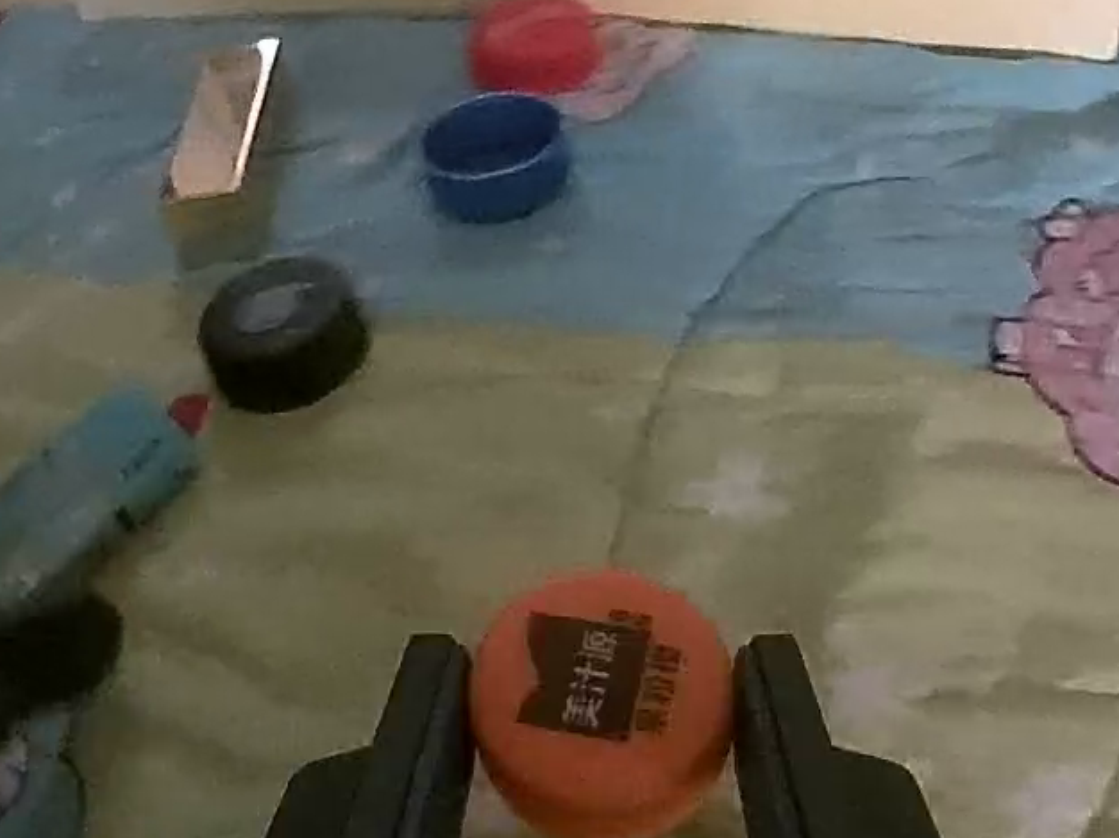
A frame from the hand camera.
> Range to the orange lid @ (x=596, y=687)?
11.7 centimetres.
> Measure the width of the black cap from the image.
2.9 centimetres.
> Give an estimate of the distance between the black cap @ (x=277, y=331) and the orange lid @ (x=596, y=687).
9.7 centimetres.
